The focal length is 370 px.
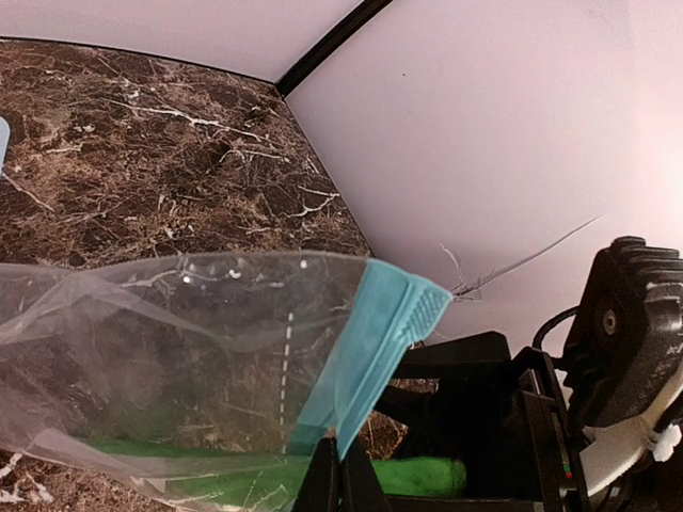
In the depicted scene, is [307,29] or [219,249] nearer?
[219,249]

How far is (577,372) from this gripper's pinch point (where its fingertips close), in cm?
8.5

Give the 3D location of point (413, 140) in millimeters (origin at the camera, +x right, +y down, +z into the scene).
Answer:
(160, -230, 683)

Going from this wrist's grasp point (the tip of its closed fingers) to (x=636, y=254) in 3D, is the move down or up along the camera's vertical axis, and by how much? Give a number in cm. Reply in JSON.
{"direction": "up", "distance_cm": 5.5}

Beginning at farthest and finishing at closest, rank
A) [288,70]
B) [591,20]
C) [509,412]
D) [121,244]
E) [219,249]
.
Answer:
[288,70] > [591,20] > [219,249] > [121,244] > [509,412]

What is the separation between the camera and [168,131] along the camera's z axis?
441 millimetres

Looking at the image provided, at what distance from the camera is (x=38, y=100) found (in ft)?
0.982

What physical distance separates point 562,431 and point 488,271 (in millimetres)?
576

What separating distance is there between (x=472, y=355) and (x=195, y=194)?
15.17 inches

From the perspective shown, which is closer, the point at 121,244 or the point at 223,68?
the point at 121,244

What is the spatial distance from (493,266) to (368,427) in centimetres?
38.0

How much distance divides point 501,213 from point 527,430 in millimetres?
577

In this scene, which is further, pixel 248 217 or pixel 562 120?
pixel 562 120

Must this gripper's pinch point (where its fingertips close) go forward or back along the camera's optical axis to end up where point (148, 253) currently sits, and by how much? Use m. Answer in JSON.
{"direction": "forward", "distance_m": 0.251}

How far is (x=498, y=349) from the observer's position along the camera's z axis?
0.145 metres

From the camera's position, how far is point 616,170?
48.6 centimetres

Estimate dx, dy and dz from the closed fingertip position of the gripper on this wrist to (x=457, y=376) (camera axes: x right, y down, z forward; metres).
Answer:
(0.050, -0.004, 0.050)

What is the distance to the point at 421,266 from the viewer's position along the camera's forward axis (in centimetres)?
71.9

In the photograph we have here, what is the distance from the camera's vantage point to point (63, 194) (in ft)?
0.955

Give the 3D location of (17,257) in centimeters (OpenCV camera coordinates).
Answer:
(-27.0, 0.0, 23.4)

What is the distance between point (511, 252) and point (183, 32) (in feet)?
2.288

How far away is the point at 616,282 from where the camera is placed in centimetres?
8.1

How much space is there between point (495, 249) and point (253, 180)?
0.445 metres

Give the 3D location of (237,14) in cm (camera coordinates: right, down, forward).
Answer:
(-16.6, -42.6, 53.0)

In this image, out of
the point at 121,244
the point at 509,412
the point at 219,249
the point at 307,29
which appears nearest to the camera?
the point at 509,412

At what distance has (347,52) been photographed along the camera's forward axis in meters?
0.721

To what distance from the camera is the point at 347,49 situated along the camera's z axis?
720 mm
